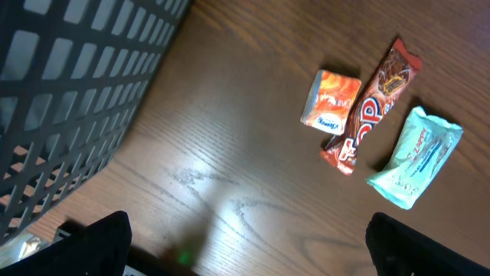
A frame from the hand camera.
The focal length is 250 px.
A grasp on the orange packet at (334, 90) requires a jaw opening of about 5.5 cm.
